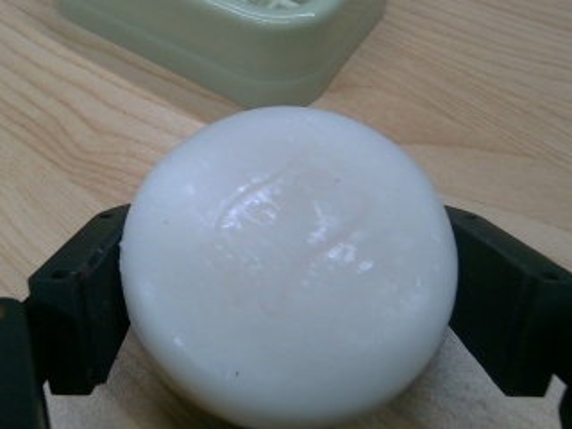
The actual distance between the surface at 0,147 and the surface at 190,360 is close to 0.10 m.
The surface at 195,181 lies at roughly 0.08 m from the camera.
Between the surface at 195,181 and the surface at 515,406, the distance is 0.09 m.
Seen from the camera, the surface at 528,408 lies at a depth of 0.09 m.
